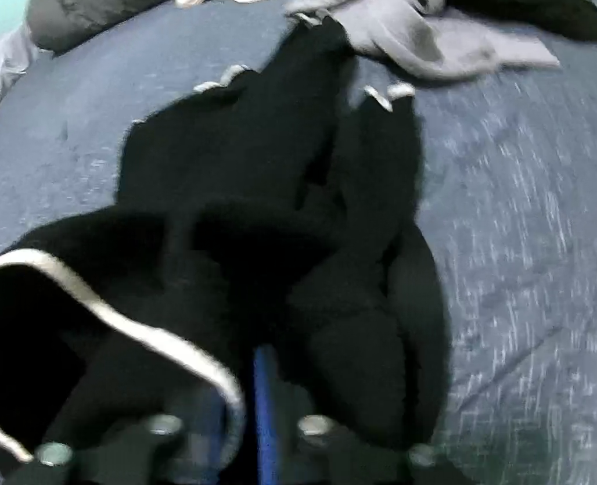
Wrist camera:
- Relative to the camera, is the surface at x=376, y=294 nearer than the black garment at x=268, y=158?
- Yes.
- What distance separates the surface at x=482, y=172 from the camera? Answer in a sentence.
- The depth at the surface at x=482, y=172 is 24.4 centimetres.
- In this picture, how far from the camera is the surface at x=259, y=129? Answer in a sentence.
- From the viewpoint of this photo, the surface at x=259, y=129 is 25.3 centimetres away.
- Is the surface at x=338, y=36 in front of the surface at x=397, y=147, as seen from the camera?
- No.
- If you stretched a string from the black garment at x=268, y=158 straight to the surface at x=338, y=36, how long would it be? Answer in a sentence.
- The black garment at x=268, y=158 and the surface at x=338, y=36 sit about 21.3 centimetres from each other.
